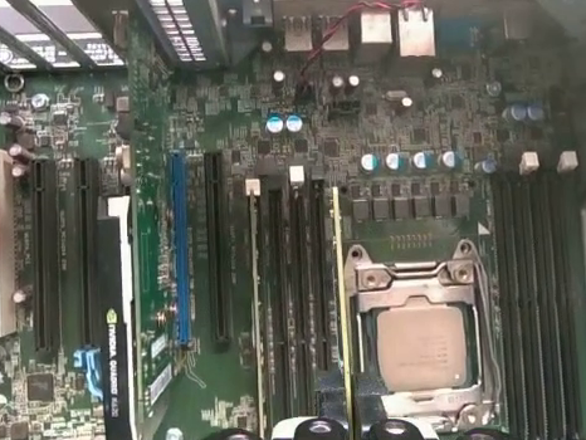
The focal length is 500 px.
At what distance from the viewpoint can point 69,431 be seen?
0.242 m

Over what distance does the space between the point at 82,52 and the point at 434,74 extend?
6.54 inches

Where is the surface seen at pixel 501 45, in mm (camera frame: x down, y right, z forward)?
(-88, 105, 242)

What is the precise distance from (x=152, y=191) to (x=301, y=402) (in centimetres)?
12.4

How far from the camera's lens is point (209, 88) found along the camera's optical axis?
9.85 inches

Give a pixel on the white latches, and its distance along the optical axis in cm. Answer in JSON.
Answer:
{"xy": [253, 187], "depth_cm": 23.0}

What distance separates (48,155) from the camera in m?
0.247

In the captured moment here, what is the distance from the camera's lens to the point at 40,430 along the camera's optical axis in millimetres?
241

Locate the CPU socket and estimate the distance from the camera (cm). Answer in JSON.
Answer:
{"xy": [419, 340], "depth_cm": 24.2}

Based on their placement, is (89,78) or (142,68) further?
(89,78)

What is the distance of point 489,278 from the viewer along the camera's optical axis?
25.1cm

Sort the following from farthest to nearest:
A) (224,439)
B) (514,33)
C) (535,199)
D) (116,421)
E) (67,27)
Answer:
1. (535,199)
2. (514,33)
3. (67,27)
4. (116,421)
5. (224,439)

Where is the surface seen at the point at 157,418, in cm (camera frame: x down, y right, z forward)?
(7.9, -5.4, 20.3)

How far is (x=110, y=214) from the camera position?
7.18 inches

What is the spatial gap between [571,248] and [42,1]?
263 mm

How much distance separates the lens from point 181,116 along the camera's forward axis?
249 mm

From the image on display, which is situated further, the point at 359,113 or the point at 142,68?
the point at 359,113

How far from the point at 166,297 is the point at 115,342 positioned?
0.040m

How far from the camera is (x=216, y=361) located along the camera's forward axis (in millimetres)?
246
